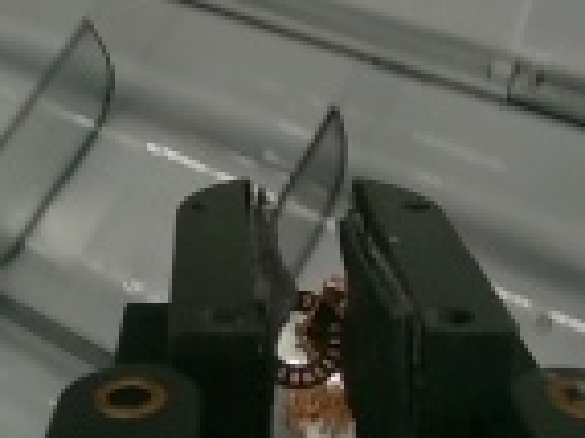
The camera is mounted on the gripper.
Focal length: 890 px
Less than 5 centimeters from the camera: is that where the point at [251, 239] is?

No

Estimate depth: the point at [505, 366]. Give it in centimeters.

7.8

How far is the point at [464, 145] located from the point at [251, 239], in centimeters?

9.1

